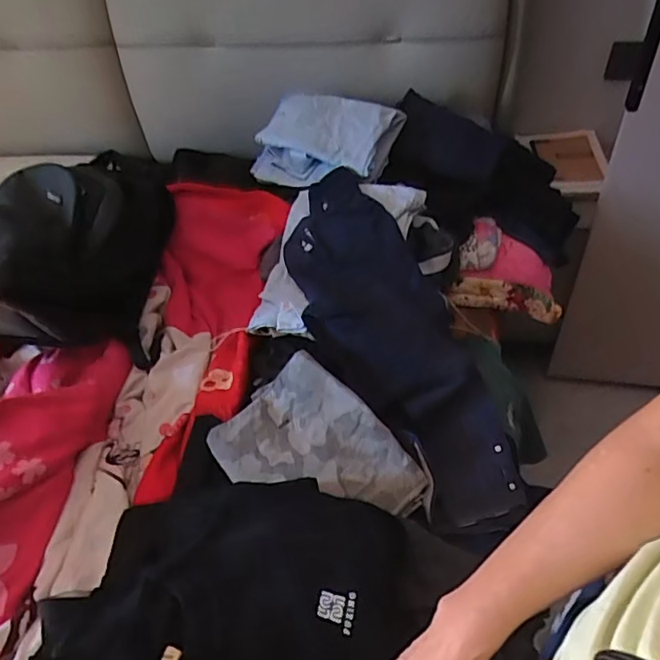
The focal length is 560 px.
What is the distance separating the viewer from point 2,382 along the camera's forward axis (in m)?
0.959

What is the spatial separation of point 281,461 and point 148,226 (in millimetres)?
547

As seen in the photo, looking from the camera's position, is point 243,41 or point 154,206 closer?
point 154,206

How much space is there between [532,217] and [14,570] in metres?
1.061

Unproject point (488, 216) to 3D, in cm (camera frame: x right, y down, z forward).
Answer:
(31.6, -22.7, 111.2)

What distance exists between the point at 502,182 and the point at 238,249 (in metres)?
0.542

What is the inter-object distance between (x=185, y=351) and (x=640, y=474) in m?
0.762

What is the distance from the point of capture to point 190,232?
1094mm

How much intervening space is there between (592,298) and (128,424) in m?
1.086

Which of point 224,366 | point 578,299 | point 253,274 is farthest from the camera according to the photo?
point 578,299

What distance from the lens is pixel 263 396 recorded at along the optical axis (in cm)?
84.2

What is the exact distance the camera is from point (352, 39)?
115.7 centimetres

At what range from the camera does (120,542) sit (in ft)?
2.367

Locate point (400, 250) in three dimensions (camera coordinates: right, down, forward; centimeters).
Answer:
(12.7, -14.3, 100.5)

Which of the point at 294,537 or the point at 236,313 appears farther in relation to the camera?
the point at 236,313

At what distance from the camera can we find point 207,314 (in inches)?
46.57

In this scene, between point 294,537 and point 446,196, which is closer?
point 294,537

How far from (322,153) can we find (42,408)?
0.673 metres

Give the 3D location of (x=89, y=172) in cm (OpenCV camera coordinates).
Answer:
(-43.0, -28.1, 99.4)

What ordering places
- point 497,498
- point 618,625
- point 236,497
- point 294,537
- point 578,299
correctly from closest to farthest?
point 618,625
point 294,537
point 236,497
point 497,498
point 578,299

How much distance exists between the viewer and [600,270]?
1296 mm

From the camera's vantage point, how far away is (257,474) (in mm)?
758

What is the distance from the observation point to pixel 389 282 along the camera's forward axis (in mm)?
990
